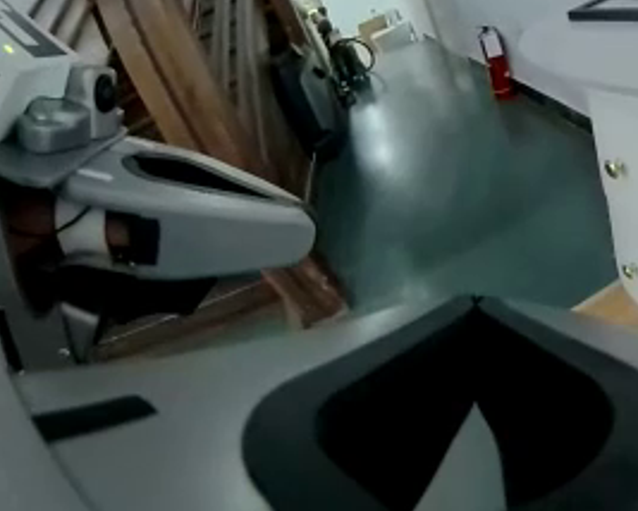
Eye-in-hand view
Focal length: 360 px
Question: What is the depth value of pixel x=491, y=5, in meters? Answer in a sentence.
Answer: Along the camera's viewing axis, pixel x=491, y=5 is 1.51 m out.

Question: distance camera pixel x=373, y=15
Give it in meters. Answer in a sentence.
Answer: Pixel x=373, y=15 is at a depth of 3.67 m.

Question: What depth would a depth sensor at the camera report for pixel x=359, y=72, in meters? Answer in a sentence.
Answer: In camera coordinates, pixel x=359, y=72 has a depth of 3.49 m.

